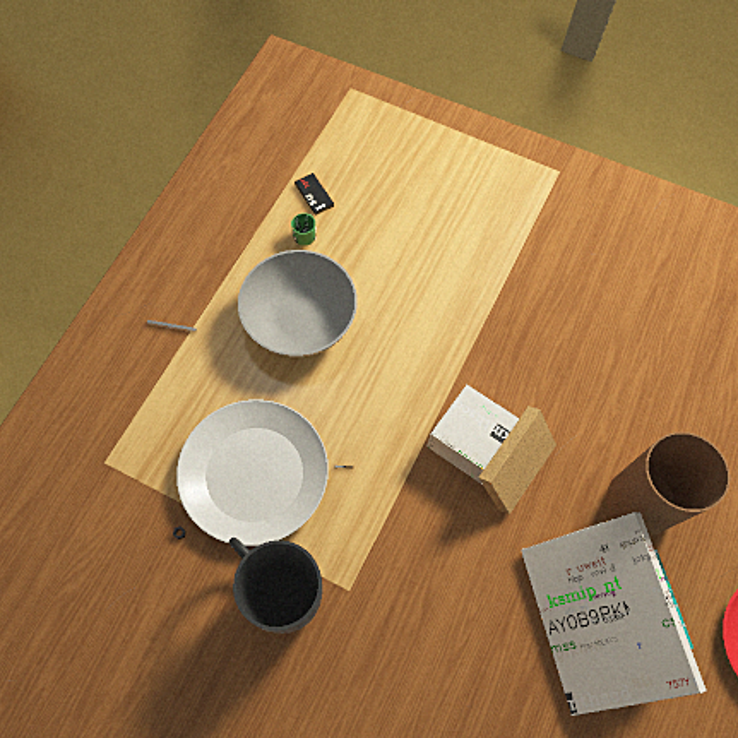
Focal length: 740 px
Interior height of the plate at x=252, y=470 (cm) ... 1.7
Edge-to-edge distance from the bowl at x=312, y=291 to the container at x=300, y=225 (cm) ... 3.8
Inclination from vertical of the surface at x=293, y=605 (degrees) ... 90
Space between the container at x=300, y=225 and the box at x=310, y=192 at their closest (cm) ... 2.0
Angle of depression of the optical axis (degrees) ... 66
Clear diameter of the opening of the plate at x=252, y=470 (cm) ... 17.5
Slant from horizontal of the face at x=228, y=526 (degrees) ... 28
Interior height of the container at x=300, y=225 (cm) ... 2.7
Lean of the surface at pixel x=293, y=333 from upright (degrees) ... 88
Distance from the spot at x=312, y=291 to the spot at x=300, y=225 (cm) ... 10.4
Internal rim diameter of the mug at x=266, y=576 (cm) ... 8.1
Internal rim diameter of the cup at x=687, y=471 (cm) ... 8.0
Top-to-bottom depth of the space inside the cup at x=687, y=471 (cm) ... 12.7
